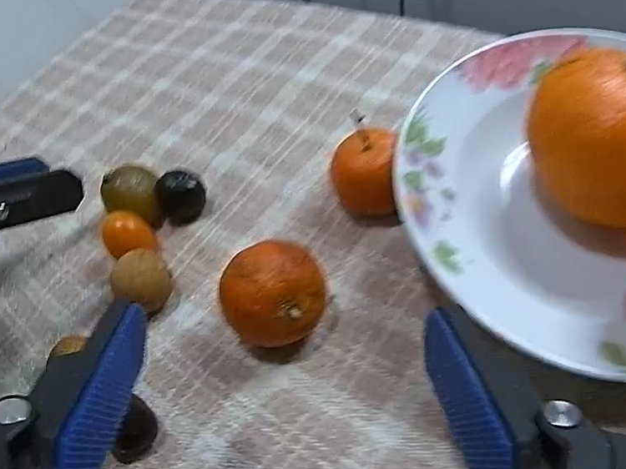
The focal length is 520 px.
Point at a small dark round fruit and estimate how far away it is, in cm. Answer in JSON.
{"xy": [181, 195], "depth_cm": 23.9}
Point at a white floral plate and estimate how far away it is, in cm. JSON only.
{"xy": [547, 282], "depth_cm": 16.9}
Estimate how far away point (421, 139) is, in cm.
20.3
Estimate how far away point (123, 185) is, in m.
0.241
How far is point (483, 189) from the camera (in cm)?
20.1
